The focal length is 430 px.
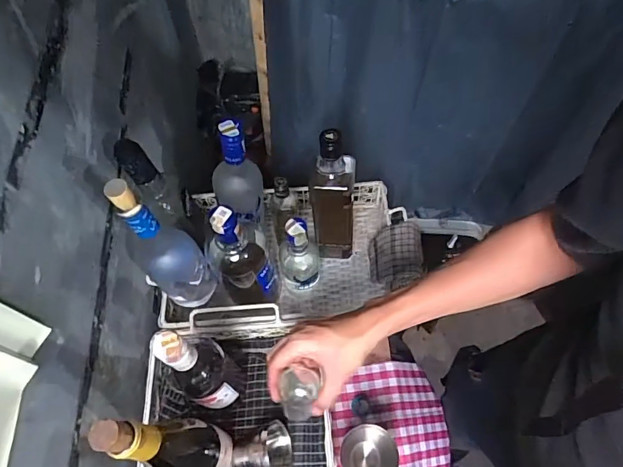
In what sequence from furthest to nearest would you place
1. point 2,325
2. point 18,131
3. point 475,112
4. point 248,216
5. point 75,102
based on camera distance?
point 475,112, point 248,216, point 75,102, point 18,131, point 2,325

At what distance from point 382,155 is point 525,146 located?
0.830 feet

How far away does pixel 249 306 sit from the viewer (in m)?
0.655

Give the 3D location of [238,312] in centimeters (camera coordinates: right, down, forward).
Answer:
(-11.2, 12.2, 66.4)

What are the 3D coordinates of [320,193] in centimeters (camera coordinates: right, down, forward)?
(1.3, -5.7, 61.6)

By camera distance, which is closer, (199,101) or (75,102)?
(75,102)

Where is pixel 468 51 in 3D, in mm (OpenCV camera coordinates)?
(226, -261, 616)

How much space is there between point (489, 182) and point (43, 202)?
750mm

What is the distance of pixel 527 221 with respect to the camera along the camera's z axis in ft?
1.548

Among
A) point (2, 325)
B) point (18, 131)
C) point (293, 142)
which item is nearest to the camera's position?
point (2, 325)

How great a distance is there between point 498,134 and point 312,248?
39.5 centimetres

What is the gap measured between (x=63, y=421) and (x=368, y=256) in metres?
0.509

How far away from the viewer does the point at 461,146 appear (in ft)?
2.644

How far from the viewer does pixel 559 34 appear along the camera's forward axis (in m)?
0.592

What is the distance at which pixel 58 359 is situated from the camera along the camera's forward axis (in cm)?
43.3

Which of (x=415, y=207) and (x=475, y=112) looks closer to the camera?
(x=475, y=112)

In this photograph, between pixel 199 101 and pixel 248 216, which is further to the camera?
pixel 199 101

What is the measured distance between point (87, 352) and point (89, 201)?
17.7 cm

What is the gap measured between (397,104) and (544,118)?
24.1 centimetres

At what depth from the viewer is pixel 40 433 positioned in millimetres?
397

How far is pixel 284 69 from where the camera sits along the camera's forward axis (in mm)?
729

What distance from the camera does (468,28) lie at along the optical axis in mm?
584

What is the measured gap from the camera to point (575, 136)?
70.7cm
